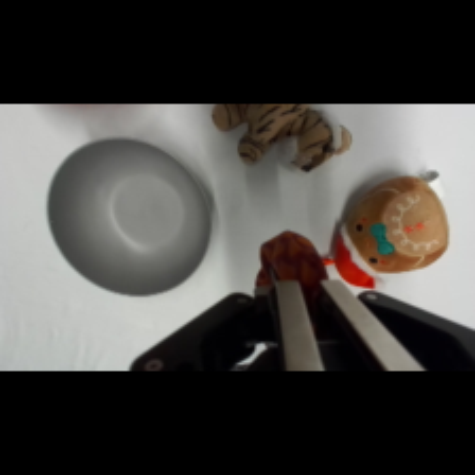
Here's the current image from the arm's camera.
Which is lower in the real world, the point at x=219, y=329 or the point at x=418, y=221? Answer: The point at x=418, y=221
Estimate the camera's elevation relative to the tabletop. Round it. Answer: Approximately 13 in
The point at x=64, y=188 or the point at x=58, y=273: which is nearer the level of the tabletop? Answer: The point at x=58, y=273
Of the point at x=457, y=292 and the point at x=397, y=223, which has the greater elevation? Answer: The point at x=397, y=223
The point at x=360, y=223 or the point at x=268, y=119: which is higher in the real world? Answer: The point at x=268, y=119
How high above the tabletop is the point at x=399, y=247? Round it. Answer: Approximately 3 in
